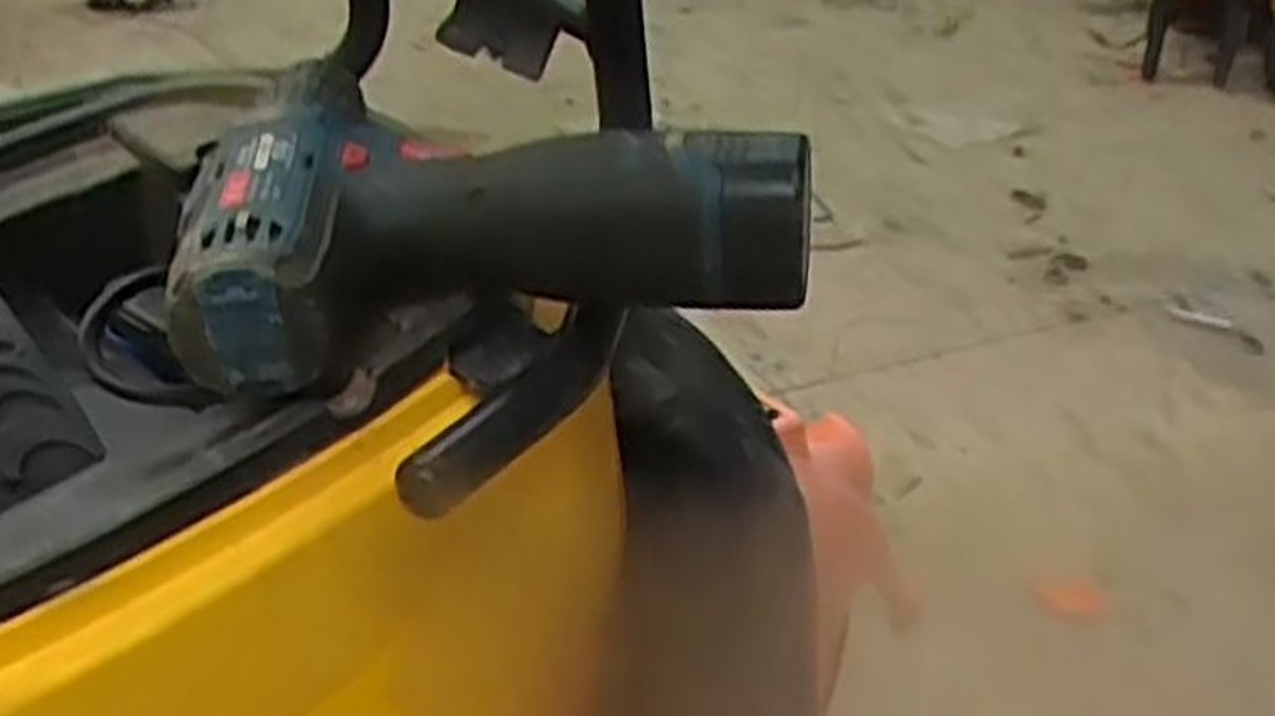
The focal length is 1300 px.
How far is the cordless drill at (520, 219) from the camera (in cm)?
41.6
